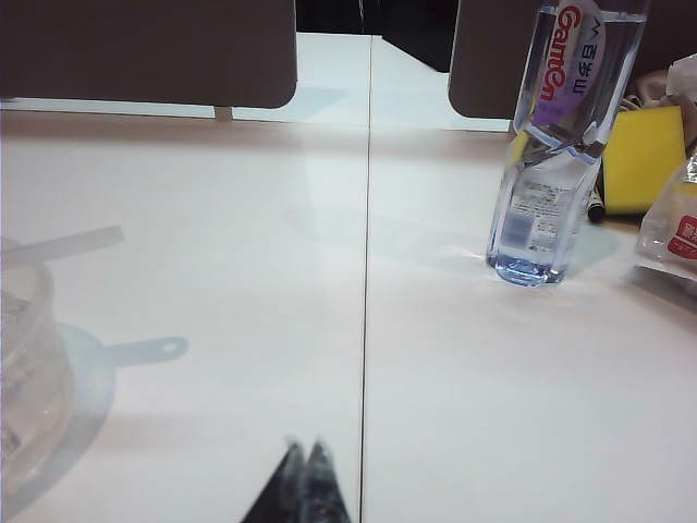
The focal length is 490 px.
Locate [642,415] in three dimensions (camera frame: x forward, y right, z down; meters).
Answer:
(0.277, 0.160, 0.087)

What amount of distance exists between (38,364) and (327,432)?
152 mm

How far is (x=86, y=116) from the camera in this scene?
66.9 cm

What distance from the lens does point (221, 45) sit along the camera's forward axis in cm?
61.4

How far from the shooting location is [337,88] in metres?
0.83

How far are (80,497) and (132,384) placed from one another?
0.225 feet

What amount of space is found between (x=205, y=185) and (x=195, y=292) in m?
0.18

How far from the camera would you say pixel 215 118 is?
0.68 m

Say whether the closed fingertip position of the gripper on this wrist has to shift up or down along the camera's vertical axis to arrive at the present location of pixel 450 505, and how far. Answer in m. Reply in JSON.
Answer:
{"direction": "down", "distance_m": 0.076}

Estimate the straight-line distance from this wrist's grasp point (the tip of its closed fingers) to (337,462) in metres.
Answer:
0.16

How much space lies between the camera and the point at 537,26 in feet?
1.00

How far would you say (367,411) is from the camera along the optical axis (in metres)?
0.27

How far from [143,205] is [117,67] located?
27.8cm

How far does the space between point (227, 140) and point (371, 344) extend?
397 mm

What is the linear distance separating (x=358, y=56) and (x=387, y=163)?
58.9cm

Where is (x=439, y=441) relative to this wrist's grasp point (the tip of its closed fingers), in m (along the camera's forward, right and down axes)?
(0.162, 0.053, 0.057)

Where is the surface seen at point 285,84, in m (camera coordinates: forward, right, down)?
(0.640, -0.089, -0.226)

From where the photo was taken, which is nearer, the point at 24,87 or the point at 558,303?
the point at 558,303

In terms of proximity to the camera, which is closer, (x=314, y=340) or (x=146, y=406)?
(x=146, y=406)

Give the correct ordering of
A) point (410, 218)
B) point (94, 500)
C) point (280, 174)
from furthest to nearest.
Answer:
point (280, 174), point (410, 218), point (94, 500)

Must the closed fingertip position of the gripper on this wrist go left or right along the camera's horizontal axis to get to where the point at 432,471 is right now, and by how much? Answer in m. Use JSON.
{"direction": "right", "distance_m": 0.047}

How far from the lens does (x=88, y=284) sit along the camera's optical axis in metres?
0.36

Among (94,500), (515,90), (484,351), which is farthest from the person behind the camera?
(515,90)

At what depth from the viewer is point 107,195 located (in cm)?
47.8

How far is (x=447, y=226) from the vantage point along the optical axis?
0.45 meters

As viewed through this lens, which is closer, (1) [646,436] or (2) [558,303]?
(1) [646,436]

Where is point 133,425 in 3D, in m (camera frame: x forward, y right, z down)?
(0.260, -0.115, 0.086)
